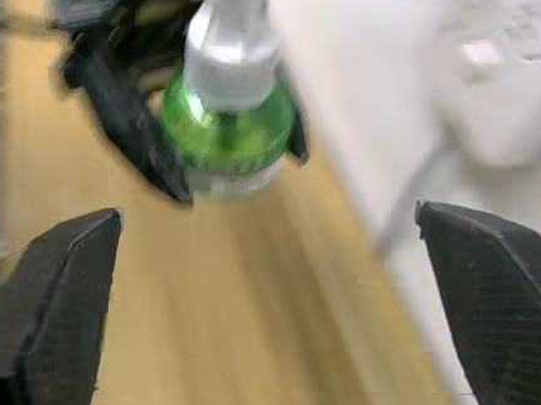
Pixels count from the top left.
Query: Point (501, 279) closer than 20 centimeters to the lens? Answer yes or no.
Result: yes
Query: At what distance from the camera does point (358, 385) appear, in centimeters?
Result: ~35 centimeters
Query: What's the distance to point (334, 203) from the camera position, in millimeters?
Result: ~431 millimeters
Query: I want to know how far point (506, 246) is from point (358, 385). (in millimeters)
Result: ~295 millimeters
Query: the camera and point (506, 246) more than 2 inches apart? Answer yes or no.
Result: yes
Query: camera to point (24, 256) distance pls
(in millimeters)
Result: ~77 millimeters
